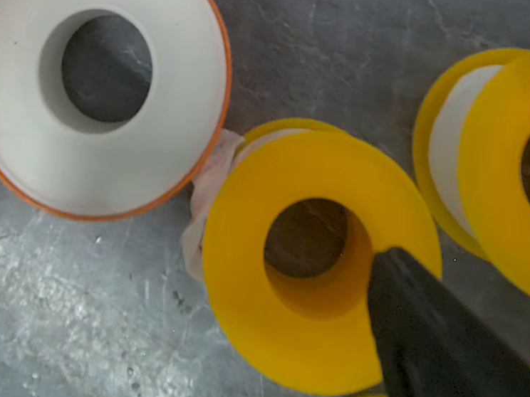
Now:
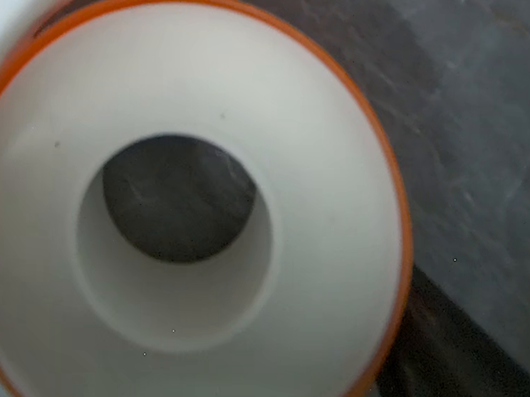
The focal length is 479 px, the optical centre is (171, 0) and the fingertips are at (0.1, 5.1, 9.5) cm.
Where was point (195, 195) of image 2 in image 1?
[121, 84]
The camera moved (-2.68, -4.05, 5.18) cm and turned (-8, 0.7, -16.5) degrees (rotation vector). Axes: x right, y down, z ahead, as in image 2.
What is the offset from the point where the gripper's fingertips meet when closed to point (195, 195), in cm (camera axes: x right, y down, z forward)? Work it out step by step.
Same point in image 1: (121, 84)
Lens distortion: small
Without the rotation = (121, 84) rotated by (8, -0.7, 16.5) degrees = (104, -1)
Disparity in y = -1 - 195 = -196 px
Pixels from centre = -1 - 0 = -1 px
Depth = (focal length * move down - pixels from centre * move ahead) / disparity = (479 * (-4.05) - (-1) * 5.18) / (-196) = (-1939.95 - (-5.18)) / (-196) = -1934.77 / (-196) = 9.9 cm
Right of the camera ≈ 0.5 cm
Down from the camera ≈ 3.7 cm
From the fingertips = (right, down, depth) - fingertips = (0.5, 3.7, 9.9) - (0.1, 5.1, 9.5) = (0.4, -1.4, 0.4) cm
Is that point where the fingertips would close? maybe
